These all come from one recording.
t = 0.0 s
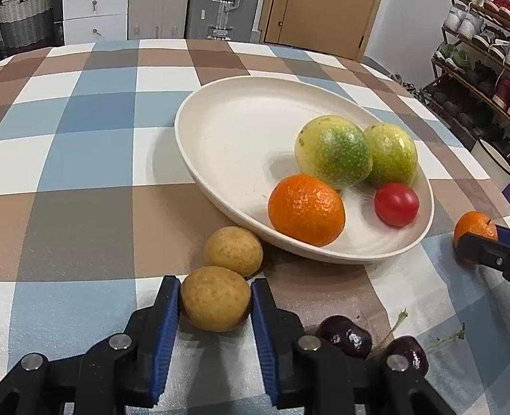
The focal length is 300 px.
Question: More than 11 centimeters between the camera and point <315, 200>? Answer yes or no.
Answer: yes

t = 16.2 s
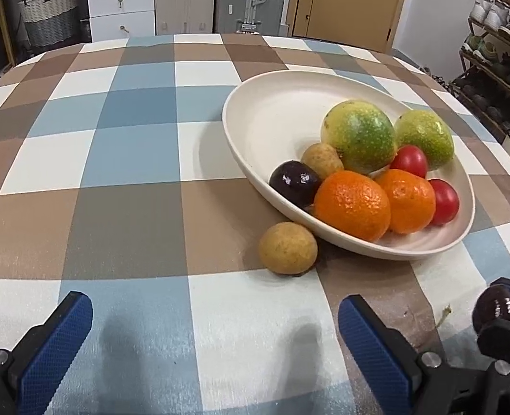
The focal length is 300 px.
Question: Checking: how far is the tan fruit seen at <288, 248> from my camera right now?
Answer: 15.0 centimeters

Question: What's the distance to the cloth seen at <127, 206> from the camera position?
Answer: 17.9 centimeters

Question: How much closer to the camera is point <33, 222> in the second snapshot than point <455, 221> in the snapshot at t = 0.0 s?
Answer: 10.1 centimeters

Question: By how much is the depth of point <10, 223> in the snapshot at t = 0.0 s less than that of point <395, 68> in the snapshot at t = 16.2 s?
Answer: 32.7 centimeters

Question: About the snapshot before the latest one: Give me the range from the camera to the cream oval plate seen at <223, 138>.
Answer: 24.4 centimeters

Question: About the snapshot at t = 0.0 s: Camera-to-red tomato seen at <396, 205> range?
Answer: 20.0 centimeters

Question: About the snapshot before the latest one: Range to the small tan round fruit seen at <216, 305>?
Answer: 11.1 centimeters

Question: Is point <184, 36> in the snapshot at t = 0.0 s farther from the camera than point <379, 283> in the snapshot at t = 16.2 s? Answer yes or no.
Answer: yes

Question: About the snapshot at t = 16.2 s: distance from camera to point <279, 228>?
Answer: 15.7 centimeters

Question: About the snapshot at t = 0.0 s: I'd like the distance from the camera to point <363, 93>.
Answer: 42.9 centimeters

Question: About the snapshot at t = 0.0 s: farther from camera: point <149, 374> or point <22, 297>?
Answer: point <22, 297>

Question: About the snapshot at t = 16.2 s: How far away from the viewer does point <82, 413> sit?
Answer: 9.5 centimeters

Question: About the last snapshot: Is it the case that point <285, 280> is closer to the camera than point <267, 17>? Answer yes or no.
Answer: yes

